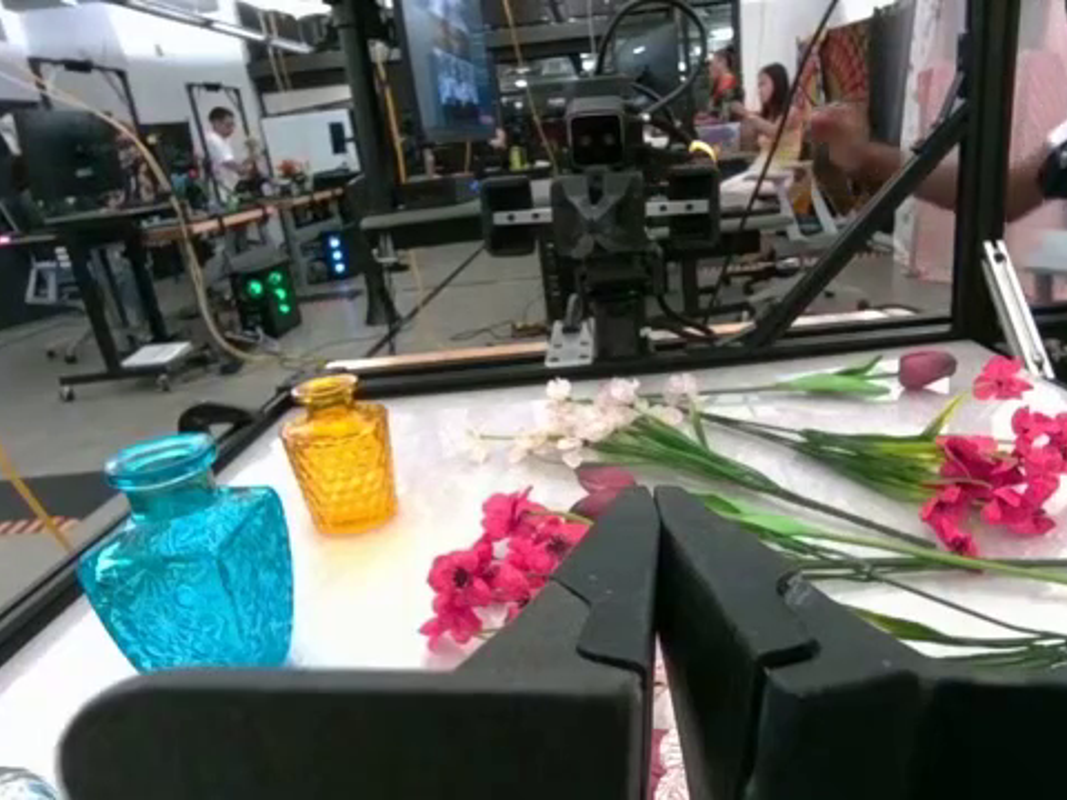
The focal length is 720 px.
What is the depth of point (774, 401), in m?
0.66
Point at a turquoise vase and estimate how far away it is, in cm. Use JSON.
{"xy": [187, 574], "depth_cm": 31.6}
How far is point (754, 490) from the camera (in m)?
0.51
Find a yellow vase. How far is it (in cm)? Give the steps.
Location: (336, 436)
Edges: (328, 376), (347, 532)
Apparent span = √((347 − 328)² + (532 − 376)²) = 157 px
True span ≈ 11.3 cm
Depth = focal length × true span / apparent span = 720 × 11.3 / 157 = 51.8 cm
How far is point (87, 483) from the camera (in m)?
2.71
